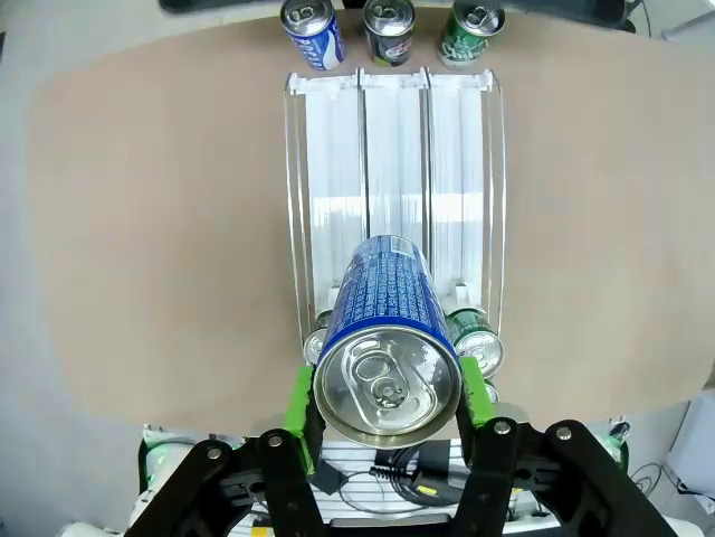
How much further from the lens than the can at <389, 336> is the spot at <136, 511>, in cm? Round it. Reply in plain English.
Just about 44 cm.
